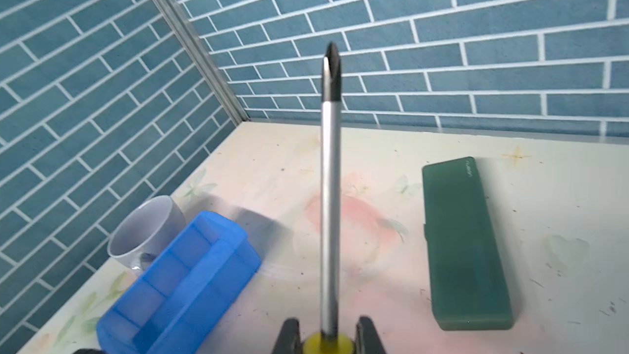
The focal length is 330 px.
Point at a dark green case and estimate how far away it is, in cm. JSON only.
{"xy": [468, 281], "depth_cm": 32.6}
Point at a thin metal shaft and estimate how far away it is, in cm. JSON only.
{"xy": [330, 252], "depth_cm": 9.0}
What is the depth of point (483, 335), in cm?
31.0
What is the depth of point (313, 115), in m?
0.76
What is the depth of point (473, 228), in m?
0.36
